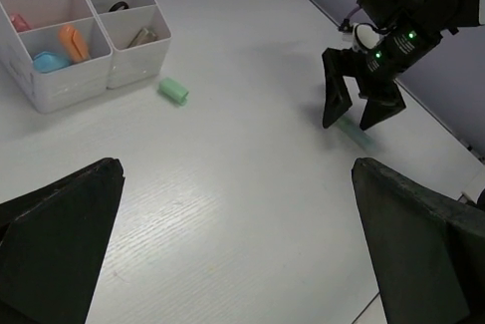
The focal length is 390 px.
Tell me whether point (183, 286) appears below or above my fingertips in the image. Point (183, 286) appears below the fingertips in the image.
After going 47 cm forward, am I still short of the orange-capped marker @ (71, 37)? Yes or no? No
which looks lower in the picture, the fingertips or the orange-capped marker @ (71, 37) The fingertips are lower in the picture.
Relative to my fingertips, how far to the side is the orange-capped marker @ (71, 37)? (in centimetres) 18.8 cm to the left, approximately.
